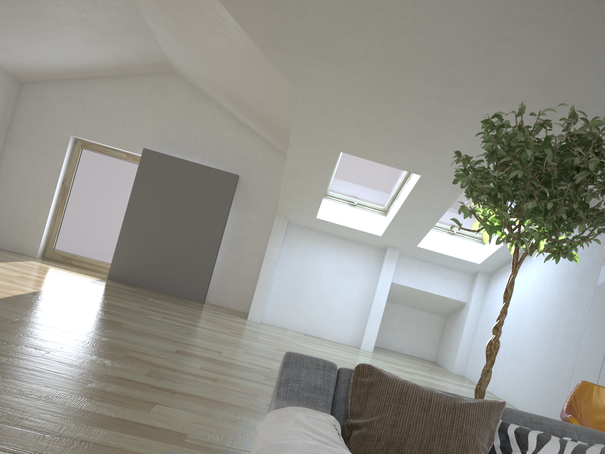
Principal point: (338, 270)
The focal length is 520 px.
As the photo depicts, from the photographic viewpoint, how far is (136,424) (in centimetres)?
268

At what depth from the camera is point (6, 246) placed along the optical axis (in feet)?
28.8

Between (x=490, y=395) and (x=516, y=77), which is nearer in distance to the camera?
(x=516, y=77)

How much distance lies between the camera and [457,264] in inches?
335

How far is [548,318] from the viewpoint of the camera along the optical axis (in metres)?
6.50

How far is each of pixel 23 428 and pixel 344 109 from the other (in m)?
4.37

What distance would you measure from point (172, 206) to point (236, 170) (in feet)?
4.17

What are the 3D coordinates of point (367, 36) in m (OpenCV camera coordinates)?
(0.25, -2.09, 4.68)

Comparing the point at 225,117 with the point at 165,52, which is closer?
the point at 165,52

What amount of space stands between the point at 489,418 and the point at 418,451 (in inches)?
12.3

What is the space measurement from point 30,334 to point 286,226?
4.85m

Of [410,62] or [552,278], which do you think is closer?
[410,62]

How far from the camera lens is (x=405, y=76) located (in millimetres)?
5021

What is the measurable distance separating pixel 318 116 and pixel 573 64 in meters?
2.61

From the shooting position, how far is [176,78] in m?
9.03

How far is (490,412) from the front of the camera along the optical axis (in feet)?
5.94

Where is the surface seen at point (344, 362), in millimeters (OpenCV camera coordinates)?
(68, 1154, 6615)

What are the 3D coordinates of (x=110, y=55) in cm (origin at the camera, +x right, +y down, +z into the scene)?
(-353, -331, 810)

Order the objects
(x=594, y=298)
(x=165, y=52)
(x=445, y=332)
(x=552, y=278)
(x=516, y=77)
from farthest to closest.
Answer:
(x=445, y=332) → (x=165, y=52) → (x=552, y=278) → (x=594, y=298) → (x=516, y=77)

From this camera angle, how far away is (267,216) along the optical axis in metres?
9.21

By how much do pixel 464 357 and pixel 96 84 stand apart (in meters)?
7.68

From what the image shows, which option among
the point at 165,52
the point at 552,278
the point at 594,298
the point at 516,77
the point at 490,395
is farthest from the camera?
the point at 165,52

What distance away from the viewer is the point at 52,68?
328 inches
